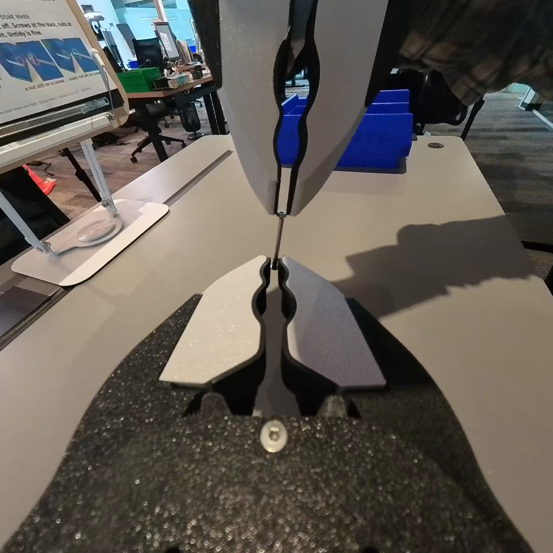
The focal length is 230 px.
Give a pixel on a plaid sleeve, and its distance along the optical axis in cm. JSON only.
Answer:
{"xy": [463, 45], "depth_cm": 17.3}

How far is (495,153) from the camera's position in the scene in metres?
2.146

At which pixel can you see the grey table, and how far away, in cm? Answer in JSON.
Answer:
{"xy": [461, 369], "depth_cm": 21.0}

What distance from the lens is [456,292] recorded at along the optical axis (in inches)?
10.52

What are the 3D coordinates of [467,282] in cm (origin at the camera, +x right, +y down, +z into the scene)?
(22.7, 0.7, 27.6)

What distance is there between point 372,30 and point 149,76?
8.437 feet

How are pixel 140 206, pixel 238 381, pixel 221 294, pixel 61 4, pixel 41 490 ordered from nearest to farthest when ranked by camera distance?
1. pixel 238 381
2. pixel 221 294
3. pixel 41 490
4. pixel 61 4
5. pixel 140 206

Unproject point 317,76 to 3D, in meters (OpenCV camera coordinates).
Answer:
(0.017, -0.083, 0.096)

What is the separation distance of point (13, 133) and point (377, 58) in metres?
0.397

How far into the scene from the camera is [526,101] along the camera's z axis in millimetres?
2846

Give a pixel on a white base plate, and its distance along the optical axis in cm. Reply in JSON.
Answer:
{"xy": [90, 239], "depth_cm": 39.2}

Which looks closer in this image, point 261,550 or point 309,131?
point 261,550

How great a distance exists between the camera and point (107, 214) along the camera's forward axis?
45.8cm

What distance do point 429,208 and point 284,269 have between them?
1.261 feet

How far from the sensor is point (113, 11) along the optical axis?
472.5 cm

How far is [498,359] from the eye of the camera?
21.3 centimetres

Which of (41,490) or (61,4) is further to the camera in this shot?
(61,4)

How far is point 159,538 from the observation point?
0.122 feet

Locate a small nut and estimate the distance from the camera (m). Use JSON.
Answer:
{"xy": [281, 213], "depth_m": 0.125}

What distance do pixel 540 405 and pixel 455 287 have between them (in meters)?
0.124

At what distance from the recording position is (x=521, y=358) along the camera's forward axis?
0.211m
